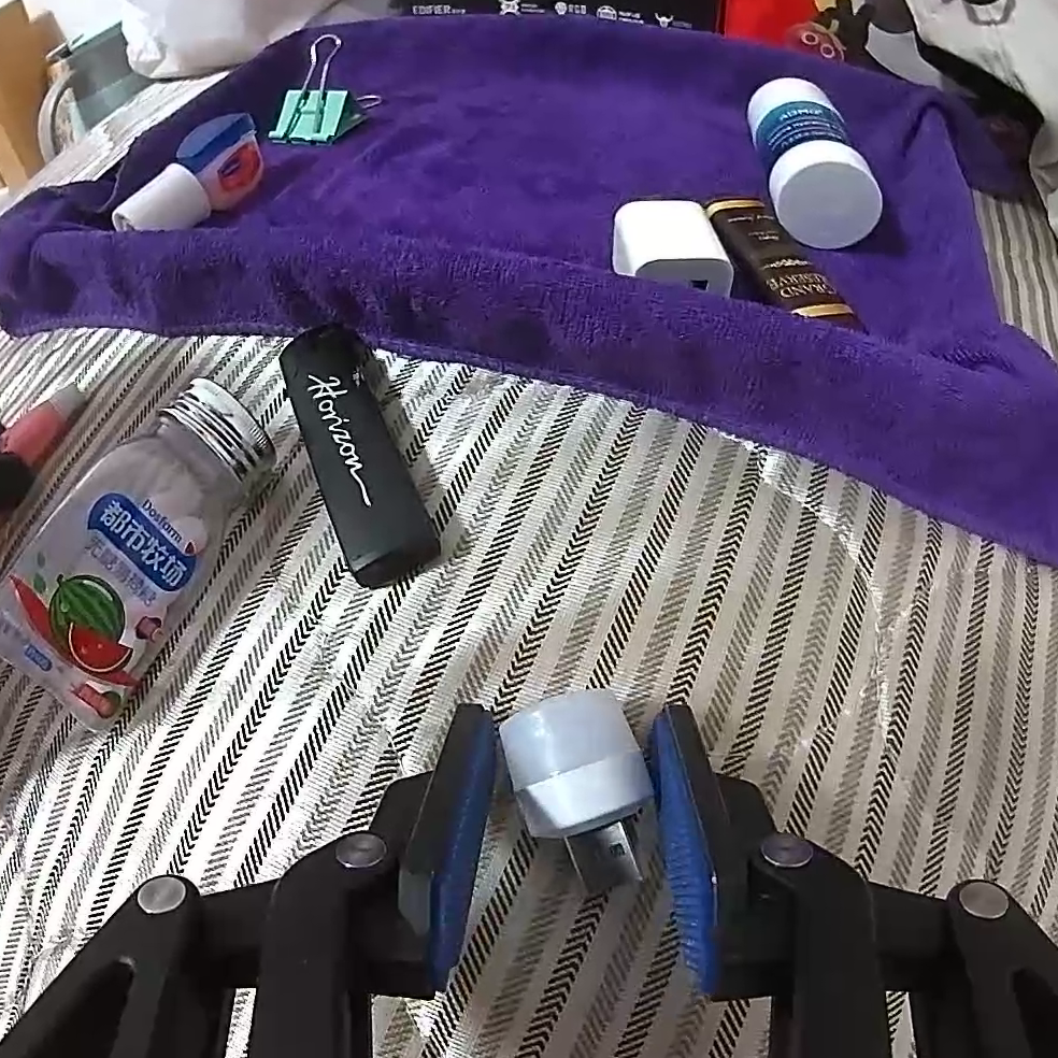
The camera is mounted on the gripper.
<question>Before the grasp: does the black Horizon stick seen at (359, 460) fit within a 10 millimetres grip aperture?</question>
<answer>no</answer>
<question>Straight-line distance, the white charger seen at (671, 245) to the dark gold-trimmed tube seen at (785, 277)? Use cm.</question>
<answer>Approximately 4.0 centimetres.</answer>
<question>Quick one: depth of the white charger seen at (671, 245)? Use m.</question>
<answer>0.151 metres, roughly.</answer>
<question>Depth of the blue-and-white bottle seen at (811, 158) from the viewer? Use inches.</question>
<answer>It's about 6.5 inches away.</answer>
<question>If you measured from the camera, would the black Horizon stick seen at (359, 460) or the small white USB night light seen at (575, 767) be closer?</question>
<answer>Should be the small white USB night light.</answer>
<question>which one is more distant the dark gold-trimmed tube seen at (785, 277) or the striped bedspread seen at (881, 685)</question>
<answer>The dark gold-trimmed tube lies farther out.</answer>
